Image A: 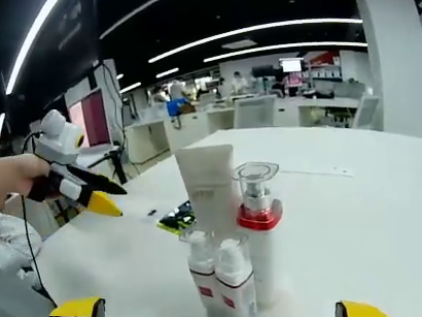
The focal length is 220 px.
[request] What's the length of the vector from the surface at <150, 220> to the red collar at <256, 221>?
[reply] 34.9 cm
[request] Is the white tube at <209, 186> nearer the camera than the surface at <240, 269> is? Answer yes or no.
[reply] no
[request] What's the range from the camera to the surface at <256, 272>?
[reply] 19.0 cm
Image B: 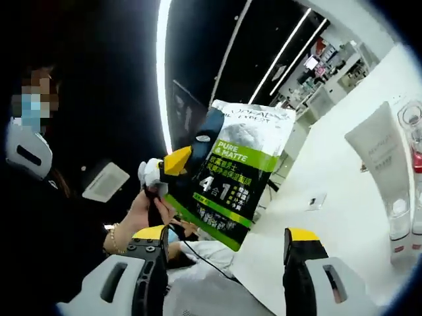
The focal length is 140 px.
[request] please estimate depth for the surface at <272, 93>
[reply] 479.5 cm
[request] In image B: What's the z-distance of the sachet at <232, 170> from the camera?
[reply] 13.1 cm
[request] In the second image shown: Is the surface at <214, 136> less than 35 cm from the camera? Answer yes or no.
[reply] yes
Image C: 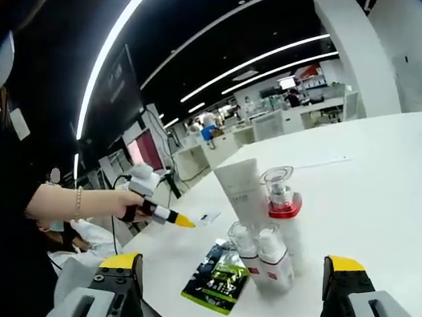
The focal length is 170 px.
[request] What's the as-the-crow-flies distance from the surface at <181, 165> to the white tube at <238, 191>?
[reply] 389.8 cm
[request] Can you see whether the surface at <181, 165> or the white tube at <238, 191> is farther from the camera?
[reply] the surface at <181, 165>
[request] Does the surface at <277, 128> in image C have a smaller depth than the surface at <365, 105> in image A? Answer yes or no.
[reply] no
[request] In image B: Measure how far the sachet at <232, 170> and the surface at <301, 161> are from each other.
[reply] 70.4 cm
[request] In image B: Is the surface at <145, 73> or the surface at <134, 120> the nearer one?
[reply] the surface at <145, 73>
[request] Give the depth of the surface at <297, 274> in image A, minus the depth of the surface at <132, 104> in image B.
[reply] -163.4 cm
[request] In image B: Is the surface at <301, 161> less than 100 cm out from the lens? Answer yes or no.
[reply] yes
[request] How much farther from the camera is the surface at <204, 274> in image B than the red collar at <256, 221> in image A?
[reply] 20.3 cm
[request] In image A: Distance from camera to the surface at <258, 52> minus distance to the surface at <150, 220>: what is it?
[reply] 479.3 cm
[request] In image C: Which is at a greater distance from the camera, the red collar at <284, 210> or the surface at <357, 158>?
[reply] the surface at <357, 158>
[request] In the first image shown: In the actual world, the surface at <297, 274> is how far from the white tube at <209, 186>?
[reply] 17.7 cm
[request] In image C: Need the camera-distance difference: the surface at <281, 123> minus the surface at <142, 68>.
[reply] -126.7 cm
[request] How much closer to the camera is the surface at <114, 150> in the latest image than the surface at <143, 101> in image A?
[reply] 97.2 cm
